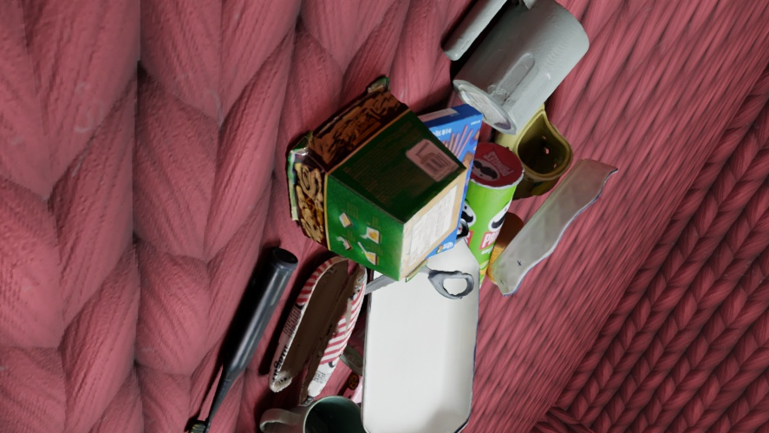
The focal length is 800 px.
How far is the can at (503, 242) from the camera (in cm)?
115.0
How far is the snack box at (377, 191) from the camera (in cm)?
64.6
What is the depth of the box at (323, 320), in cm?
78.4
